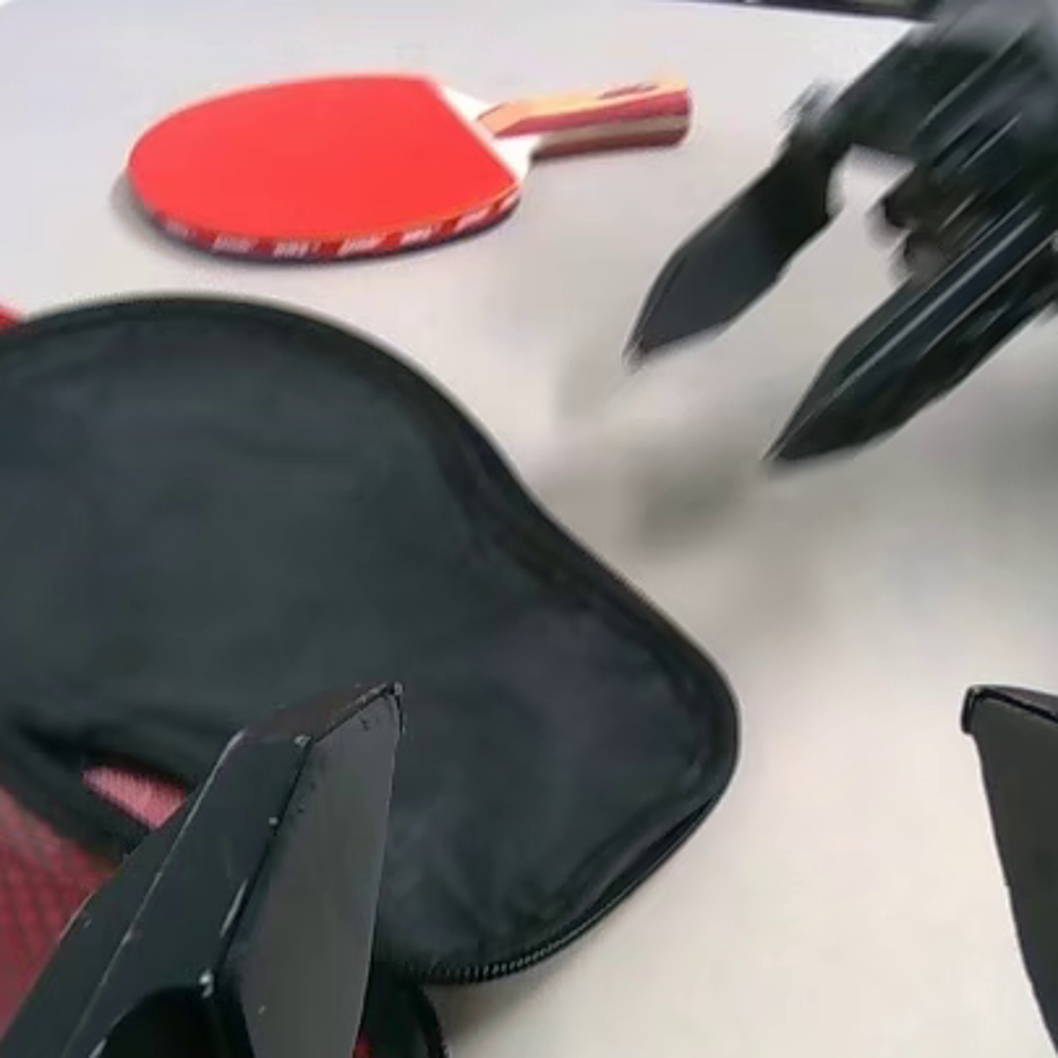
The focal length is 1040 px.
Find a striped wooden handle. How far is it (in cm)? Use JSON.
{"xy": [641, 116], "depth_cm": 48.7}
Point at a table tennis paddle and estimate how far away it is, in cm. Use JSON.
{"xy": [369, 163], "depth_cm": 45.7}
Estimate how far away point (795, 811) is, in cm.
23.8
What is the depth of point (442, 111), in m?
0.497
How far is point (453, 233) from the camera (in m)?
0.420
